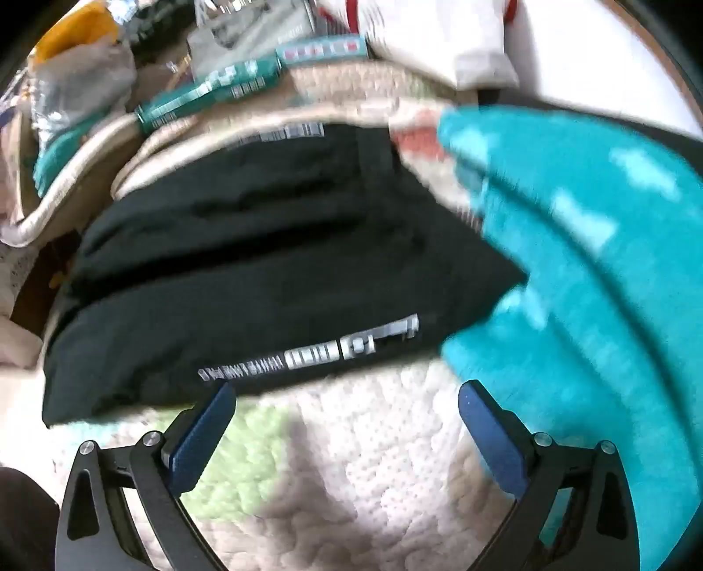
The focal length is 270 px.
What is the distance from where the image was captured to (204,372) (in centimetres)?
14.4

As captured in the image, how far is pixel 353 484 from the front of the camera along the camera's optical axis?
11.3cm

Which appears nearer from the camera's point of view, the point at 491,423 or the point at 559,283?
the point at 491,423

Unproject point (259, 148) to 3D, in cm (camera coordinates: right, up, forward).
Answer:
(-10.3, 18.0, 26.7)

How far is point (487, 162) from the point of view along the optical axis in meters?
0.163

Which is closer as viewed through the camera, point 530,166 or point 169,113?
point 530,166

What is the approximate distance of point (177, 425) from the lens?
2.77 inches

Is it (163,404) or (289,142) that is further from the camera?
(289,142)

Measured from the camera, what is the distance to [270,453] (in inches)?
4.85

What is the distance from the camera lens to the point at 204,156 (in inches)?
11.00

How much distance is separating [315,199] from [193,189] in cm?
14.6

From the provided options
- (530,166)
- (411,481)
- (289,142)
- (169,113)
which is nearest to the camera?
(411,481)

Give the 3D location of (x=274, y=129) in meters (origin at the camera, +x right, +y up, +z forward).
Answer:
(-0.091, 0.217, 0.279)

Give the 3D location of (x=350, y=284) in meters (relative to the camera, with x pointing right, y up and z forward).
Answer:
(0.002, 0.011, 0.171)

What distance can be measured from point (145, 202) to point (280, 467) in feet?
1.015

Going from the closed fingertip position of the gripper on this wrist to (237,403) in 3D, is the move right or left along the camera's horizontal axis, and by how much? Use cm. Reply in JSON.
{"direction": "left", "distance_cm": 6.5}

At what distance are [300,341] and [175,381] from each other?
8.6cm

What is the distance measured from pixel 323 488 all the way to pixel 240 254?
0.164 meters

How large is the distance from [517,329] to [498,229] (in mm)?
83

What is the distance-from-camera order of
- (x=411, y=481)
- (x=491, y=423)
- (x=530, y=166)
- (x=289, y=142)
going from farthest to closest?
(x=289, y=142), (x=530, y=166), (x=411, y=481), (x=491, y=423)

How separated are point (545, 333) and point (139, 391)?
0.255m

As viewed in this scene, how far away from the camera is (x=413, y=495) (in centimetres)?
10.7

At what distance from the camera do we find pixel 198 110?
37.7cm

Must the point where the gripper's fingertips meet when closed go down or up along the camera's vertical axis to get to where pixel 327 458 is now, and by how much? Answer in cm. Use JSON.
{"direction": "down", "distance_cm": 4.3}

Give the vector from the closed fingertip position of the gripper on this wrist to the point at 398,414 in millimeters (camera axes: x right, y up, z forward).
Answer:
(26, -23, 5)

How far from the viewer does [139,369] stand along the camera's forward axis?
5.52 inches

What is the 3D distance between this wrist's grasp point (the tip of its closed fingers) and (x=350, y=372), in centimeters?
2.2
